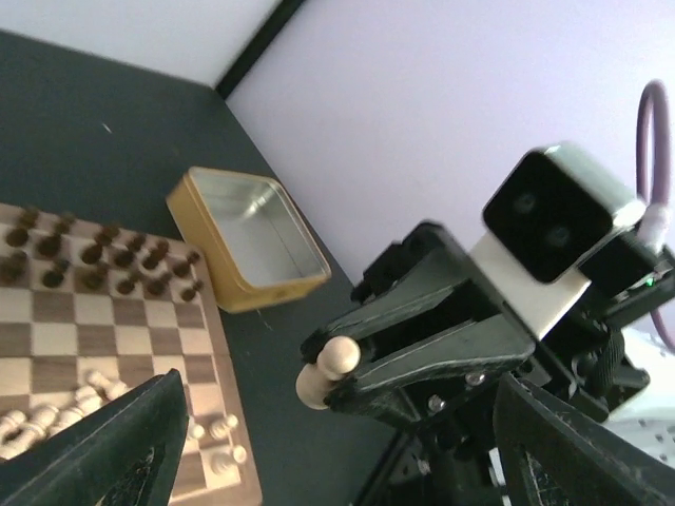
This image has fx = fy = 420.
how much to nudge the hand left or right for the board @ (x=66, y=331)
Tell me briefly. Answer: Just about 22.1 centimeters left.
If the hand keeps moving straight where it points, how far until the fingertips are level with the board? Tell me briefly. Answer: 19.4 centimeters ahead.
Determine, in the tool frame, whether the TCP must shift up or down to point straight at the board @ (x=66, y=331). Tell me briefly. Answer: Move the gripper down.
